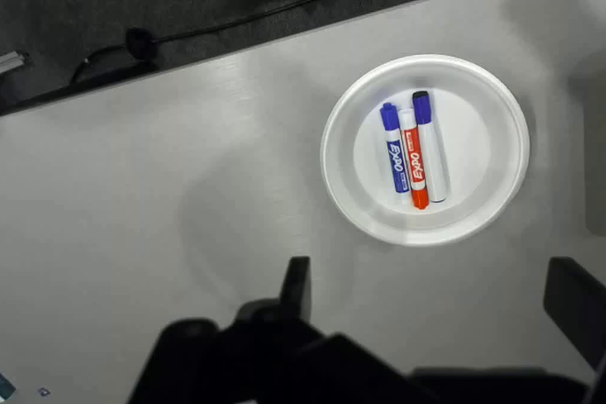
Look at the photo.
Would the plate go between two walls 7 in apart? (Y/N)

N.

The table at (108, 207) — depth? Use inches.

I'd say 22.5 in.

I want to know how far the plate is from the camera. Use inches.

It's 19.4 in away.

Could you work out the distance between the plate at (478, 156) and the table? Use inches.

approx 18.5 in

